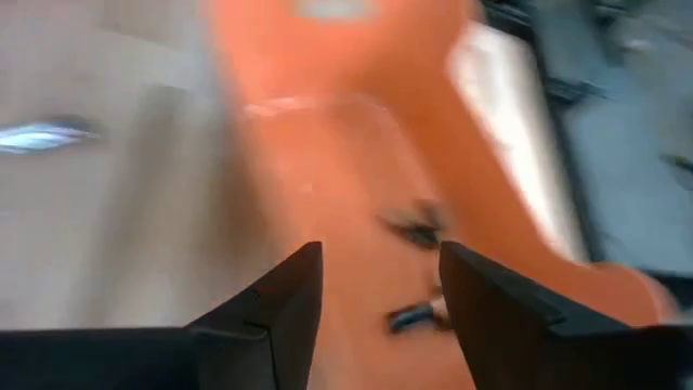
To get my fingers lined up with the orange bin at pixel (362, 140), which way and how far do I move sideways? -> left by 0.004 meters
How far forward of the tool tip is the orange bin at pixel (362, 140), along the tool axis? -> 0.204 meters
